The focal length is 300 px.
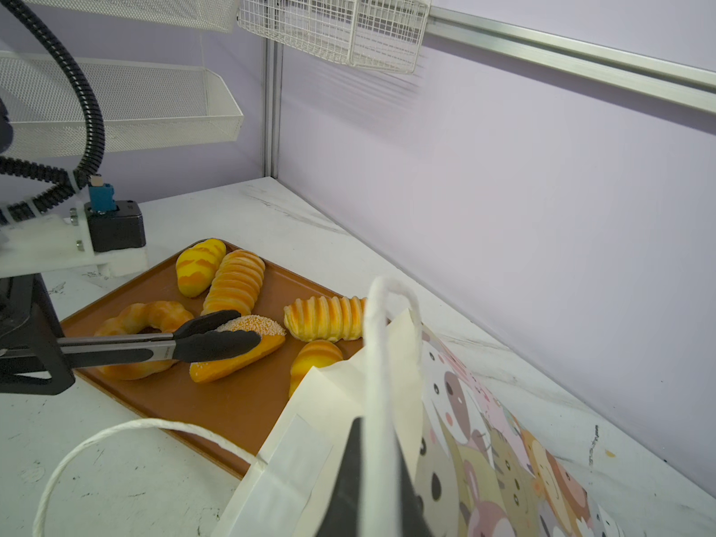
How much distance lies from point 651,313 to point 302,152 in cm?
71.8

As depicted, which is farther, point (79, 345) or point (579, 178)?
point (579, 178)

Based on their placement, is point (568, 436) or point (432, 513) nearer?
point (432, 513)

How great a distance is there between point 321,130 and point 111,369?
55.5cm

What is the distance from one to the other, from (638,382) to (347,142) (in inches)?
24.74

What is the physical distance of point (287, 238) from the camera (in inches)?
24.49

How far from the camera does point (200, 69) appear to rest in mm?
592

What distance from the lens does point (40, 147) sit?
40.9cm

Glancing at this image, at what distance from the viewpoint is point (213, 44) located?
611 millimetres

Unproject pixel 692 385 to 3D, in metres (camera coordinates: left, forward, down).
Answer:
(-0.436, 0.379, 0.142)

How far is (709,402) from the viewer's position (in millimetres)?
373

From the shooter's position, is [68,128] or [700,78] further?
[68,128]

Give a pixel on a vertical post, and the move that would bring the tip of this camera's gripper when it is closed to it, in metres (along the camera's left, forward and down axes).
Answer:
[270,93], offset (0.216, 0.636, -0.448)

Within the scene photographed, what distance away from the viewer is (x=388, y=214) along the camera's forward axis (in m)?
0.628

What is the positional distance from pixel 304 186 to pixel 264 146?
154mm

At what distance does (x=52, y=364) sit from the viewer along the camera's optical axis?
0.232 meters

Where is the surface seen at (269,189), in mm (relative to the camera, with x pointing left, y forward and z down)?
(223, 766, -189)

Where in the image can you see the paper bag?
(479, 441)

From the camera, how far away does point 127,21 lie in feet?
1.643
